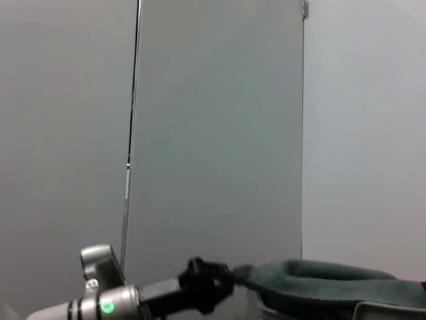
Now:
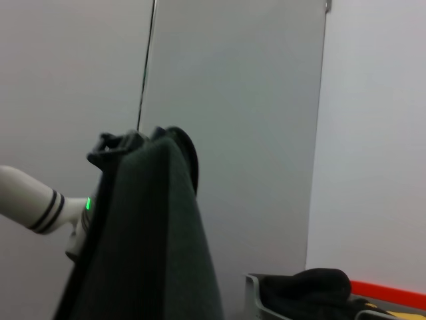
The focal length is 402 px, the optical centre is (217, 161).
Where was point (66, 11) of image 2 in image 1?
[52, 33]
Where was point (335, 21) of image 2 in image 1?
[312, 26]
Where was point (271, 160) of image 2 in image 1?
[261, 164]
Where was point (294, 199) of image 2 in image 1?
[286, 200]
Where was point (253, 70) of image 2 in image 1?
[238, 78]
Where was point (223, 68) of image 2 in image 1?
[208, 78]
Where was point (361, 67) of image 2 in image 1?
[340, 69]
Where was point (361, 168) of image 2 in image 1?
[348, 166]
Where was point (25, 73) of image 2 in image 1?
[16, 96]
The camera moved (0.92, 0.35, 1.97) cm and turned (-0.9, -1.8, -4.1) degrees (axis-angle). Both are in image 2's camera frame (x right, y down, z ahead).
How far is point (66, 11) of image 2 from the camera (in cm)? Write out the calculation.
Same point in image 1: (52, 33)
Lens distortion: small
With the camera's turn undone = (52, 33) rotated by (0.9, 1.8, 4.1) degrees = (75, 17)
Parallax in x = 75 - 66 = 9 px, too small to triangulate
Depth ≈ 69.3 cm
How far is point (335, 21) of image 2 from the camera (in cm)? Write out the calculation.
Same point in image 1: (312, 26)
Lens distortion: small
With the camera's turn undone = (312, 26) rotated by (0.9, 1.8, 4.1) degrees = (336, 25)
Parallax in y = 25 - 21 = 4 px, too small to triangulate
Depth ≈ 85.7 cm
